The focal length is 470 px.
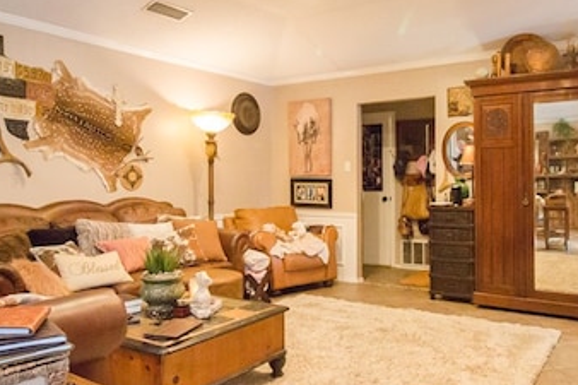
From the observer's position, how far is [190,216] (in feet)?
17.8

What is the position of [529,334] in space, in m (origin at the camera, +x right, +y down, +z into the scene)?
(1.86, 1.09, 3.44)

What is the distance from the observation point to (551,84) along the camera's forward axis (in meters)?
3.90

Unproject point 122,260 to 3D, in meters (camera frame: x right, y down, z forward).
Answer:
(-1.28, 0.54, 3.85)

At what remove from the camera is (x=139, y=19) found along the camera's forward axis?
4.40 metres

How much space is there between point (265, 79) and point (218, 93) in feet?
2.75

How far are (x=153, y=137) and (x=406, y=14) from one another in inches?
112

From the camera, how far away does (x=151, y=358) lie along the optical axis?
7.57 feet

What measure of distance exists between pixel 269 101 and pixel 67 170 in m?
2.87

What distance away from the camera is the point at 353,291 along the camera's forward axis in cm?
520

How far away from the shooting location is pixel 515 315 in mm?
4029

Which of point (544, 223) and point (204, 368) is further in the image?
point (544, 223)

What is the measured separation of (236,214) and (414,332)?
8.55 feet

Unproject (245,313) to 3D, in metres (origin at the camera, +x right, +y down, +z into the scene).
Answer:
(-0.24, 0.70, 2.76)

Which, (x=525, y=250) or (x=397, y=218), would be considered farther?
(x=397, y=218)

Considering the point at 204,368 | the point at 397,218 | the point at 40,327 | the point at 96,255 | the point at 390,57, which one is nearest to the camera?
the point at 40,327

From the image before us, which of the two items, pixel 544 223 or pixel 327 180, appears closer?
pixel 544 223

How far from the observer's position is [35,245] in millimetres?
3740

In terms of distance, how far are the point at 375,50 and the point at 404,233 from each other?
2686 millimetres

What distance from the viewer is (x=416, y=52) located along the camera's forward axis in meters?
5.05

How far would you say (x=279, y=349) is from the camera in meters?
2.87

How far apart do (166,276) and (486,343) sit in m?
2.29

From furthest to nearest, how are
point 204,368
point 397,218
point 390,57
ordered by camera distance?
point 397,218, point 390,57, point 204,368
